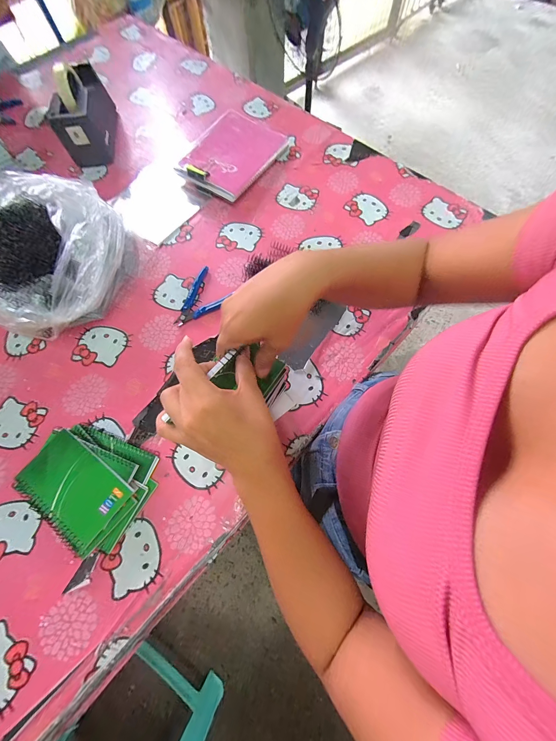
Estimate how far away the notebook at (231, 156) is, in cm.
58.5
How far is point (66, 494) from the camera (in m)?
0.341
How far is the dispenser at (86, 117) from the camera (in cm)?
58.5
